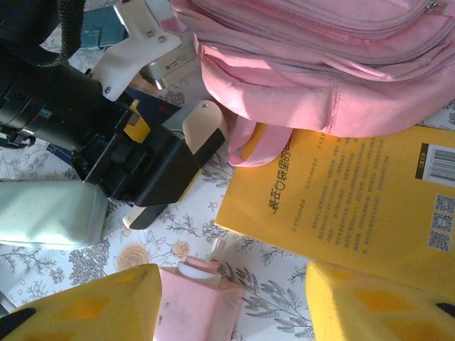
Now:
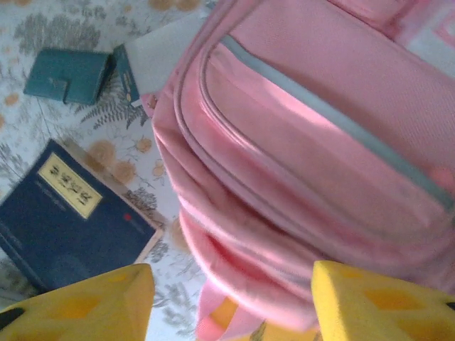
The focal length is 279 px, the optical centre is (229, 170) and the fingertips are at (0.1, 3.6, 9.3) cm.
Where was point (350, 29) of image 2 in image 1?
out of view
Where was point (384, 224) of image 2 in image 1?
[369, 16]
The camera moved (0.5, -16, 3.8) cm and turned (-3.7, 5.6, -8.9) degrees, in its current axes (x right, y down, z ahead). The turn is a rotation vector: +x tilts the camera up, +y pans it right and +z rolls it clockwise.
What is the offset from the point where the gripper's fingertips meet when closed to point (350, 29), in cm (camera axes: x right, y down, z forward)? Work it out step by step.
Same point in image 1: out of view, so can't triangulate
Depth by eye ≈ 22.2 cm
Right of the camera ≈ 9.8 cm
Down from the camera ≈ -11.4 cm
Offset = (right, down, depth) - fingertips = (9.8, -11.4, 22.2) - (0.1, 3.6, 9.3) = (9.7, -15.0, 12.9) cm
Is that point where the fingertips would close? no
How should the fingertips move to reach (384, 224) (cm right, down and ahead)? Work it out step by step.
Same point in image 1: (369, 16)
Lens distortion: small
Without the rotation = (369, 16) rotated by (3.7, -5.6, 8.9) degrees = (363, 21)
Disparity in y = 21 - 224 = -203 px
Pixels from centre = 21 - 170 = -149 px
Depth = (focal length × move down - pixels from centre × move ahead) / disparity = (279 × (-16) - (-149) × 3.8) / (-203) = (-4464 - (-566.2)) / (-203) = -3897.8 / (-203) = 19.2 cm
Right of the camera ≈ 10.8 cm
Down from the camera ≈ 3.8 cm
Offset = (right, down, depth) - fingertips = (10.8, 3.8, 19.2) - (0.1, 3.6, 9.3) = (10.7, 0.2, 9.9) cm
Is that point where the fingertips would close? no
